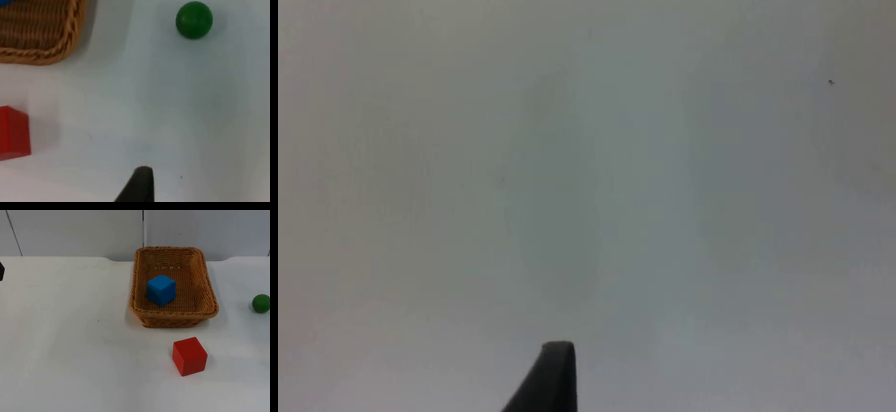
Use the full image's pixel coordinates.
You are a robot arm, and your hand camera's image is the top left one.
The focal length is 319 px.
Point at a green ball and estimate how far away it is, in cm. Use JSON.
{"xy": [194, 20], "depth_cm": 37.0}
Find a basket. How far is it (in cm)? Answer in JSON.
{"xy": [42, 31], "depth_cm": 39.2}
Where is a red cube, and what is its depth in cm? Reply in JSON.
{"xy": [13, 131], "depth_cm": 33.5}
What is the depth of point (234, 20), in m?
0.411
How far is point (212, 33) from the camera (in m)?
0.406
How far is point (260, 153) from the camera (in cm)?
36.5
